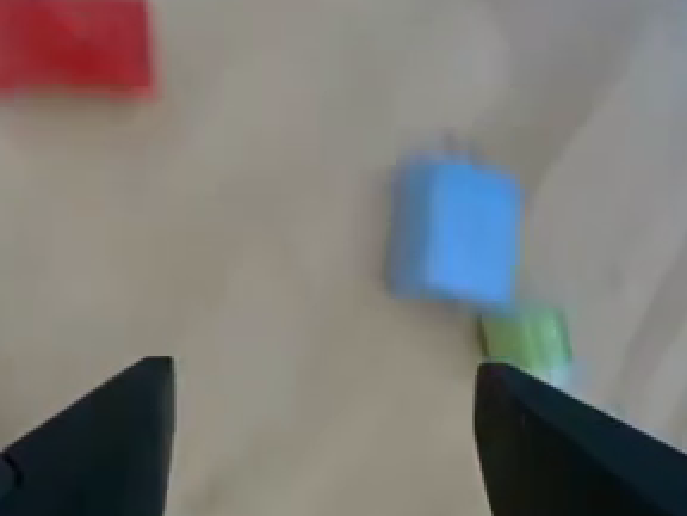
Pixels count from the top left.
### dist the spot at pixel (x=339, y=488) to the spot at pixel (x=423, y=283)? Answer in meters.
Roughly 0.089 m in a straight line.

### What is the distance between the camera and the spot at pixel (x=339, y=488)? Answer in meters.
Somewhere near 0.313 m.

### Tell me if the spot at pixel (x=330, y=349) is beyond 0.51 m from the camera. (Y/N)
N

### Please report the distance between the lens and the spot at pixel (x=368, y=335). Answer in meters.
About 0.325 m from the camera.

### Tell me how far into the scene the spot at pixel (x=423, y=283) sits, measured from the camera. Answer in meters.
Its depth is about 0.314 m.

